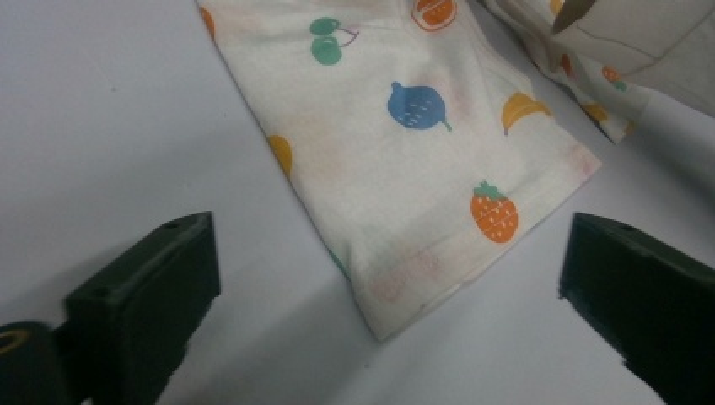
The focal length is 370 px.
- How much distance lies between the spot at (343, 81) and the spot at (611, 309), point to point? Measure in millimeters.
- My estimate is 129 mm.
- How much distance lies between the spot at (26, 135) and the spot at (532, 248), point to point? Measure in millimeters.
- My estimate is 190 mm.
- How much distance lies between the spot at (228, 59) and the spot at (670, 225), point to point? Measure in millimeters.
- My estimate is 252 mm.
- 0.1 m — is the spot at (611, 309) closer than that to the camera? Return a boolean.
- true
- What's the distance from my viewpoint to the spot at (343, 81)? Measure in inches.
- About 6.4 in.
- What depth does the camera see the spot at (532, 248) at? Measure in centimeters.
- It's 16.4 cm away.
